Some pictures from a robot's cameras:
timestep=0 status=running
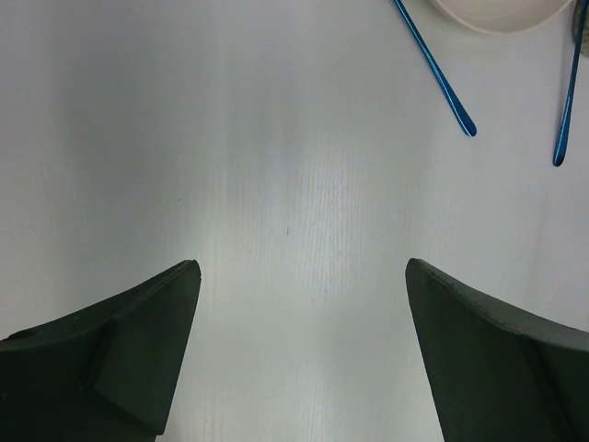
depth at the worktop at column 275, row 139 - 27 centimeters.
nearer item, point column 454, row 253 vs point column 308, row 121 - Point column 308, row 121.
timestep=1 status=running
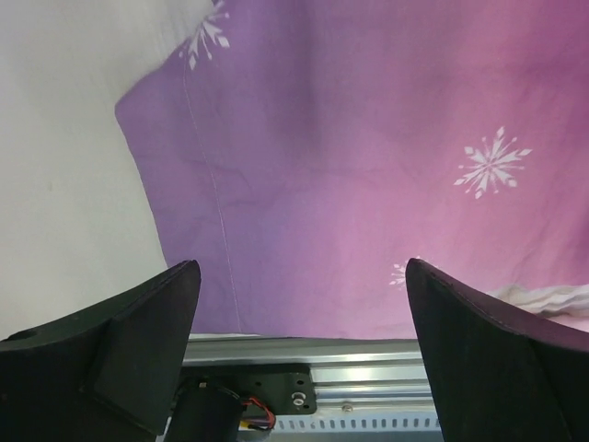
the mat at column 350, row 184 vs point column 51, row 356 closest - Point column 51, row 356.
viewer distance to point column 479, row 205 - 22 centimeters.
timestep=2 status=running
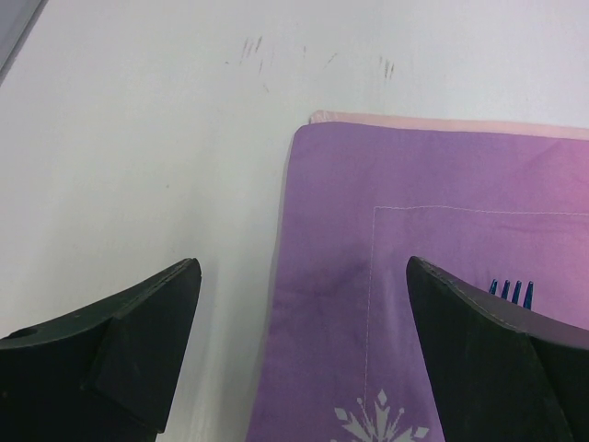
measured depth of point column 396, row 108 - 22 centimeters.
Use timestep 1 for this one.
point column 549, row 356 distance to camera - 6 centimeters.
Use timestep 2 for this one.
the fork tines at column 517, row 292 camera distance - 17 centimeters.
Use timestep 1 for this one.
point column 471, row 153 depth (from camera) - 20 centimeters.
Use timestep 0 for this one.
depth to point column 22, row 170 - 22 centimeters.
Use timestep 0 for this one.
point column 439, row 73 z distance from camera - 29 centimeters.
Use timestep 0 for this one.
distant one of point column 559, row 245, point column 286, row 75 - Point column 559, row 245.
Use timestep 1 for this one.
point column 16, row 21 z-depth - 18 centimeters.
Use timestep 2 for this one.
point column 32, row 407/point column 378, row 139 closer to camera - Point column 32, row 407.
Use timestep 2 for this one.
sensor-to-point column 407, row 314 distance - 17 centimeters.
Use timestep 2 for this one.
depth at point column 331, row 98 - 22 centimeters.
